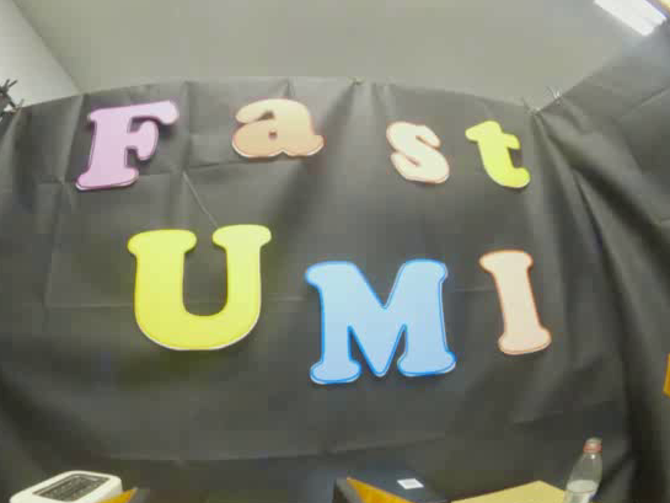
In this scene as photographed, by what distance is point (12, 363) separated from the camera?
0.680 m

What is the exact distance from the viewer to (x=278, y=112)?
1.213 metres

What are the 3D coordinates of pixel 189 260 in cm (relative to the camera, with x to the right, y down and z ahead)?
(-35.7, 1.9, 92.7)

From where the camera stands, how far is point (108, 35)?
1.934m

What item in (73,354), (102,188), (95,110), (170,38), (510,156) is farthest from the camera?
(170,38)

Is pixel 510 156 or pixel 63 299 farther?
pixel 510 156

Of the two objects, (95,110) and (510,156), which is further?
(510,156)

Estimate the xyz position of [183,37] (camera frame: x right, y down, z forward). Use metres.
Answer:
(-0.833, -1.633, 2.082)

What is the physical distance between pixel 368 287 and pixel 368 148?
0.511 m

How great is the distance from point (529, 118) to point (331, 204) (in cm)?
106.2

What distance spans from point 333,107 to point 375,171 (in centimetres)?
32.4

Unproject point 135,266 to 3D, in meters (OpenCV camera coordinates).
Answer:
(-0.487, 0.032, 0.880)

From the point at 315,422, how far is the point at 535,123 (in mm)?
1517

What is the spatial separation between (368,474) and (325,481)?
3.44 inches

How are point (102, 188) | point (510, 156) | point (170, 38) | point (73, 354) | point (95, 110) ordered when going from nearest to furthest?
point (73, 354) → point (102, 188) → point (95, 110) → point (510, 156) → point (170, 38)

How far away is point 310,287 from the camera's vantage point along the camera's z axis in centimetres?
95.1

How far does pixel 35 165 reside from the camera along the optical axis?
951 mm

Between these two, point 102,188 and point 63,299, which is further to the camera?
point 102,188

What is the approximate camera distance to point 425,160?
1.219m

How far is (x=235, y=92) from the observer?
1247mm

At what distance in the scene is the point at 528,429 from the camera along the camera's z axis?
87.4 cm

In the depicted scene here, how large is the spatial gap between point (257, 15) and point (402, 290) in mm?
2137

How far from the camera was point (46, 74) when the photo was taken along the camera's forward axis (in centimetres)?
176.5
